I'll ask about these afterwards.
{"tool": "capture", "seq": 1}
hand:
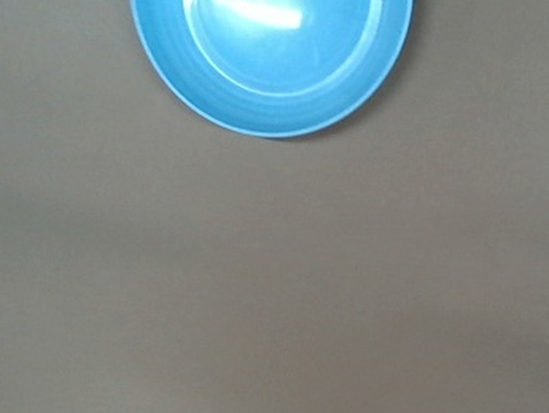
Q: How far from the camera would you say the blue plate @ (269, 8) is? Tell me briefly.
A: 47.3 centimeters.
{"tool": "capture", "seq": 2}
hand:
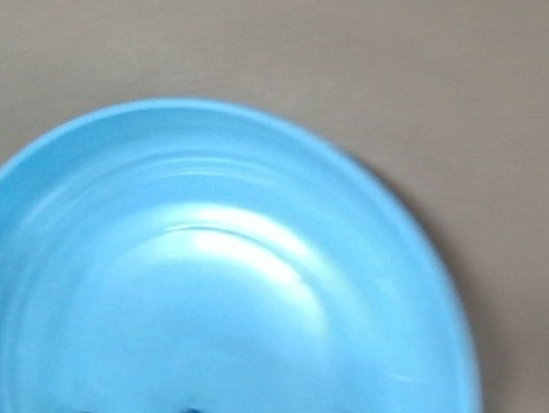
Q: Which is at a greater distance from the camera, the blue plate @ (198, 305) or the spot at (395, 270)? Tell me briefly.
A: Farther: the blue plate @ (198, 305)
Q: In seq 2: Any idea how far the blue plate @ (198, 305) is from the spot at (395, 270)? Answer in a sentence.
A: I get 7.6 centimeters.
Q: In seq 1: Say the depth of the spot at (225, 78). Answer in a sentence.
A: It's roughly 48.6 centimeters from the lens.
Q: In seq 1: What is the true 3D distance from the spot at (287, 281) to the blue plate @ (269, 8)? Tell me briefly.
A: Roughly 20.7 centimeters.
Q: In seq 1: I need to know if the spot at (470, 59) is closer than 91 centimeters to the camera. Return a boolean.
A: true
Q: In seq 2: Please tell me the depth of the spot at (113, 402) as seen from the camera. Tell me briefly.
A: Maybe 23.5 centimeters.
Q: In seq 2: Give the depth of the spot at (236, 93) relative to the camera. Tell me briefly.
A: Depth: 23.1 centimeters.
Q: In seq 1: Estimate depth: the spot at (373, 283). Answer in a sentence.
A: It's roughly 49.1 centimeters from the lens.
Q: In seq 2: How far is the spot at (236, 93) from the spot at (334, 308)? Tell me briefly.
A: Estimated: 8.5 centimeters.
